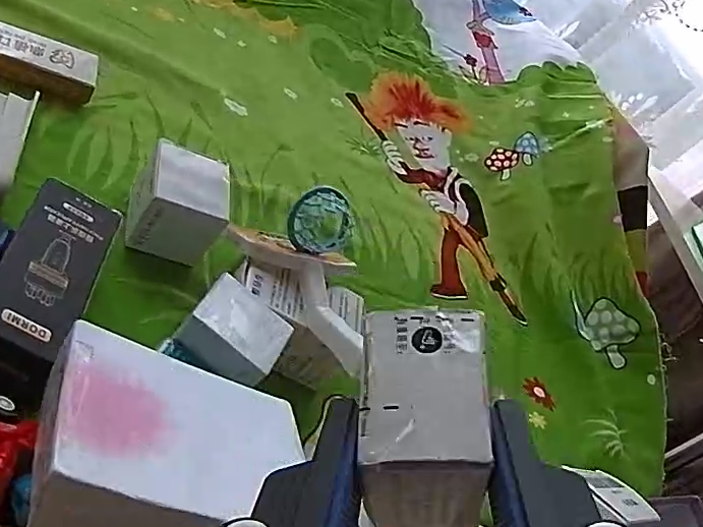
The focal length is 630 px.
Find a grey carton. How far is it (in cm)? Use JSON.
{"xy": [425, 414], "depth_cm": 10.5}
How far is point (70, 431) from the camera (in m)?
0.14
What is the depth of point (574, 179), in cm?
61.3
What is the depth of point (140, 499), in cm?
14.5
